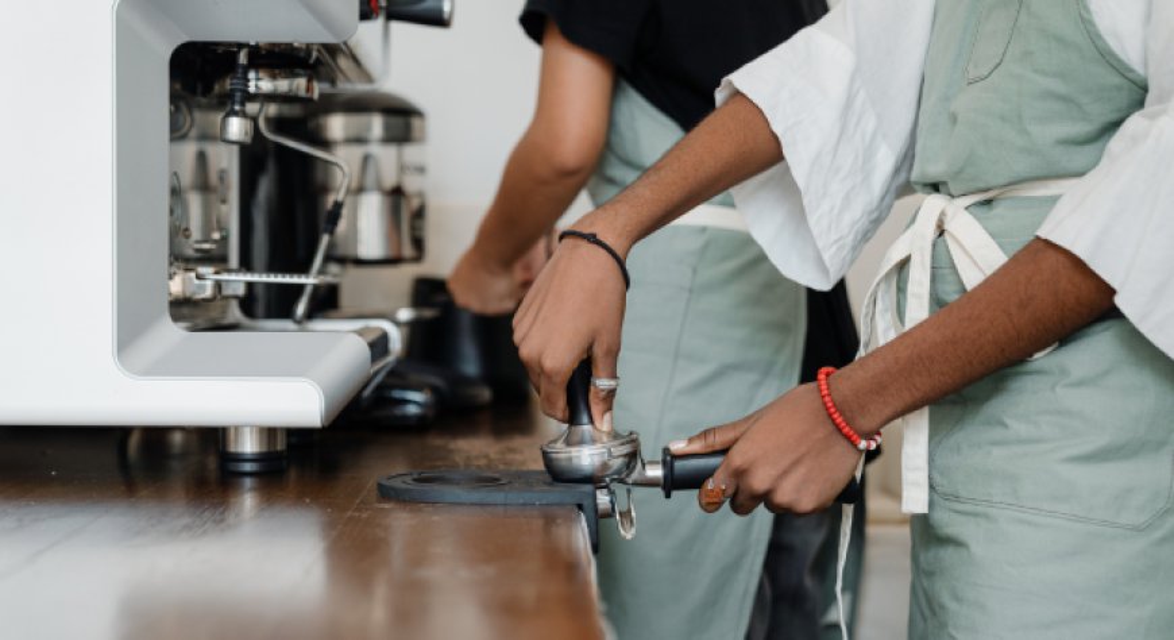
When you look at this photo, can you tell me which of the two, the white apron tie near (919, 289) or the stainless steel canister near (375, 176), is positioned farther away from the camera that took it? stainless steel canister
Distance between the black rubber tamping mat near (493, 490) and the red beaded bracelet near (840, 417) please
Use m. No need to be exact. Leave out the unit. 0.3
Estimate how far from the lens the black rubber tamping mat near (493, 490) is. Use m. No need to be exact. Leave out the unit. 1.6
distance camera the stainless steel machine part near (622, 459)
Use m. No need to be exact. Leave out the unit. 1.6
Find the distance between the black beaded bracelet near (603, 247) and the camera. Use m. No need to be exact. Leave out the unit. 1.7
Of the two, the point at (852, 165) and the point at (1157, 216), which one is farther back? point at (852, 165)
